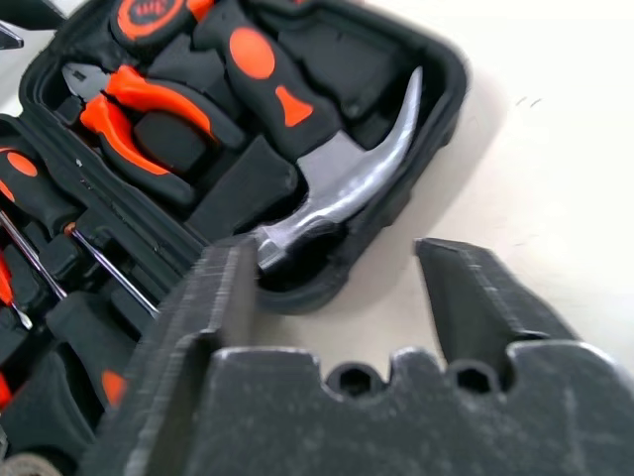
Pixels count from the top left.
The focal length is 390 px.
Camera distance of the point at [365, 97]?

About 176 mm.

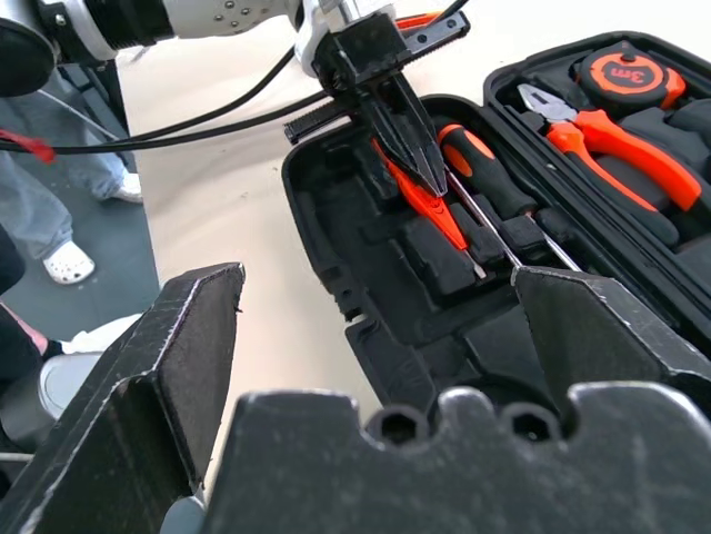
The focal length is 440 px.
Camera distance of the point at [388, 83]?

About 255 mm.

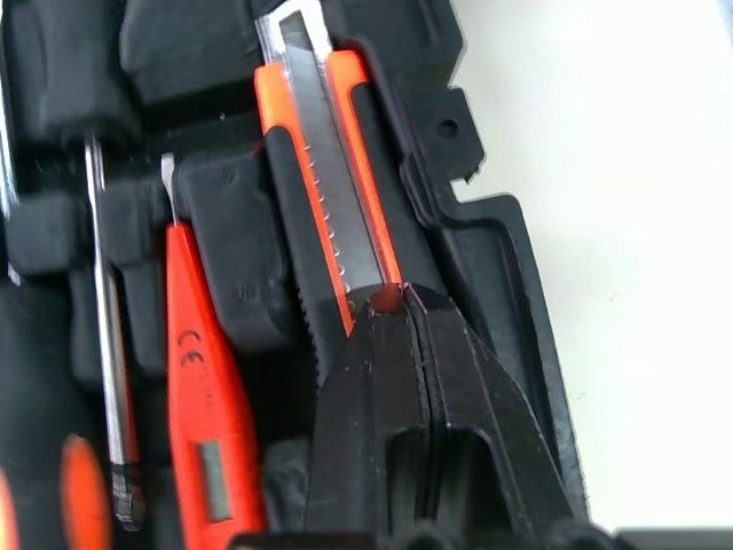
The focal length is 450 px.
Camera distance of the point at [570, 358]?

About 118 mm.

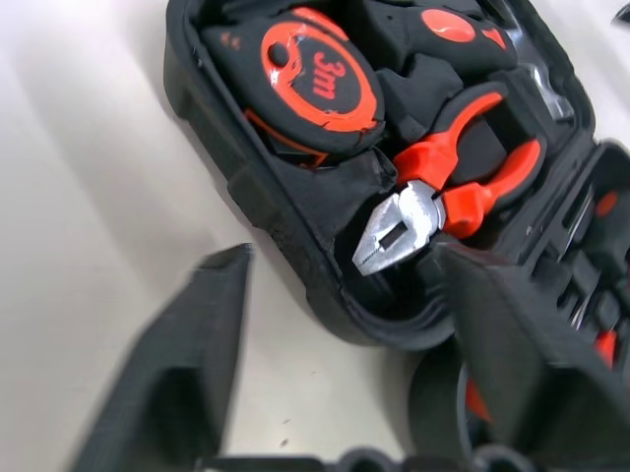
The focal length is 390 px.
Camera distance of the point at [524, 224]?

About 169 mm.

